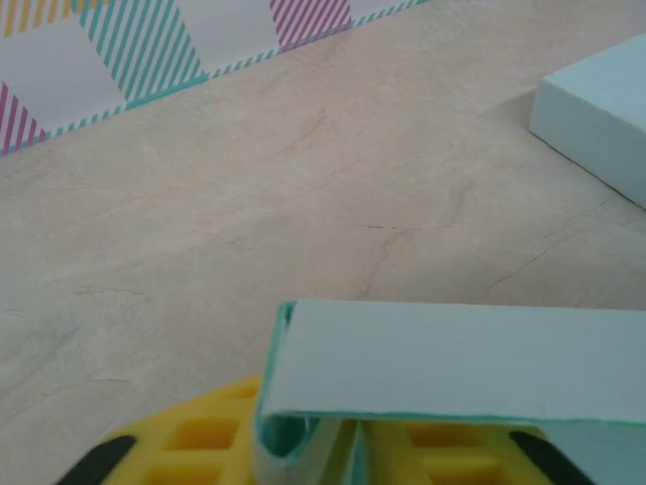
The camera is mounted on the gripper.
(1) The point at 617,260 or the point at 165,456: which one is nearer the camera?
Solution: It looks like the point at 165,456 is nearer.
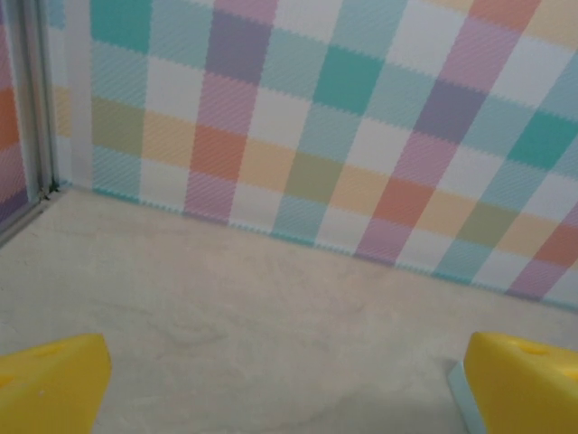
(2) The point at 331,398 or the point at 130,216: which one is nearer the camera?
Solution: It looks like the point at 331,398 is nearer.
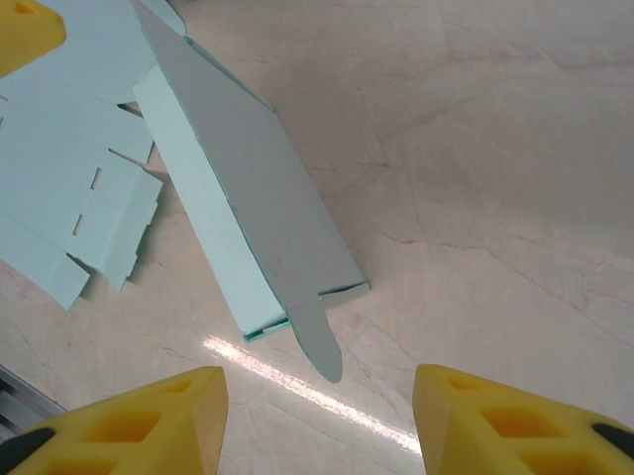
(3) The point at 235,420 or the point at 479,352: which one is nearer the camera?
Solution: It looks like the point at 479,352 is nearer.
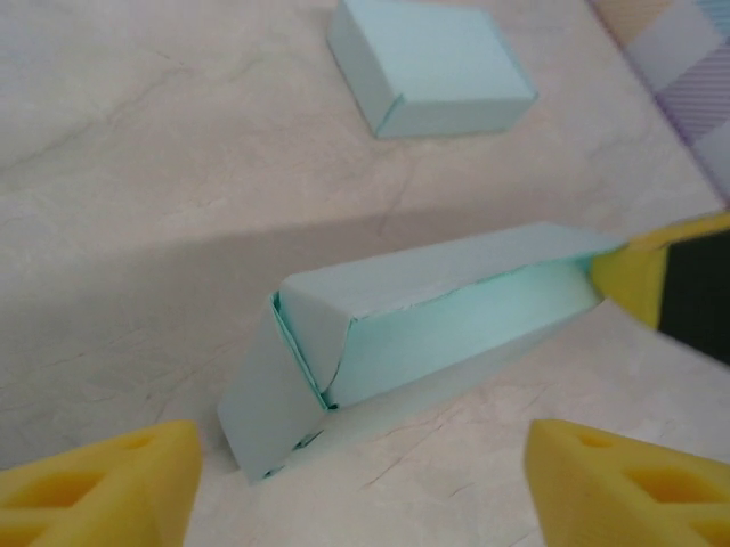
(4) The point at 438,82 or the point at 508,16: which one is nearer the camera?
Solution: It looks like the point at 438,82 is nearer.
